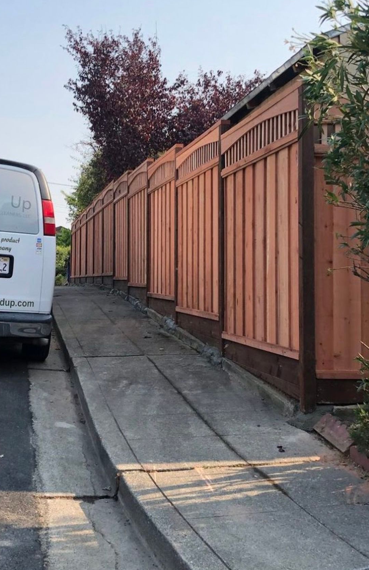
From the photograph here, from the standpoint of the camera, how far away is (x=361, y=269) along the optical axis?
4299 mm

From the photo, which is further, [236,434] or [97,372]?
[97,372]

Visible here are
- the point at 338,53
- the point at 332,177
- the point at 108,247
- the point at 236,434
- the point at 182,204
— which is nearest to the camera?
the point at 338,53

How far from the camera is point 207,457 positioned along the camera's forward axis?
15.1 feet

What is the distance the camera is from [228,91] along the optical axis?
18530 millimetres

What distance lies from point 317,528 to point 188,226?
19.0 feet

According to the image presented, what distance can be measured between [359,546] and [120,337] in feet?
20.0

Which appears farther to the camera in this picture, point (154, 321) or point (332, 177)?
point (154, 321)

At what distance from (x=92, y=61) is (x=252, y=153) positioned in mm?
12690

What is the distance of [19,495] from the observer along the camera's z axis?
4204mm

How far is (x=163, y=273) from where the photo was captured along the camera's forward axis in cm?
1003

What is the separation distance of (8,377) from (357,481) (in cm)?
431

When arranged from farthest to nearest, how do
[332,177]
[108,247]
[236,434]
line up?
[108,247] → [236,434] → [332,177]

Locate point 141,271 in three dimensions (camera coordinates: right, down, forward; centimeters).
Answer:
(-84, -27, 1173)

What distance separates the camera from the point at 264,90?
672 cm

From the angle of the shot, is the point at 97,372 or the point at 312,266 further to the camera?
the point at 97,372

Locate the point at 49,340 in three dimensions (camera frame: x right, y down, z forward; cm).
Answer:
(-167, 69, 740)

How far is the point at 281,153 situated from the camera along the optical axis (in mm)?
5738

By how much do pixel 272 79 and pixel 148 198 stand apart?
5.18 meters

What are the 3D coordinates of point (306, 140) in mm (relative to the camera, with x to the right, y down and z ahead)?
(1083, -1280, 5273)

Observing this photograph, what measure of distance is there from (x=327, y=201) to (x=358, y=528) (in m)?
2.11

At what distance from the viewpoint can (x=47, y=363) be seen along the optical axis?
781 centimetres

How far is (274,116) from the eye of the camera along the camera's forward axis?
585cm
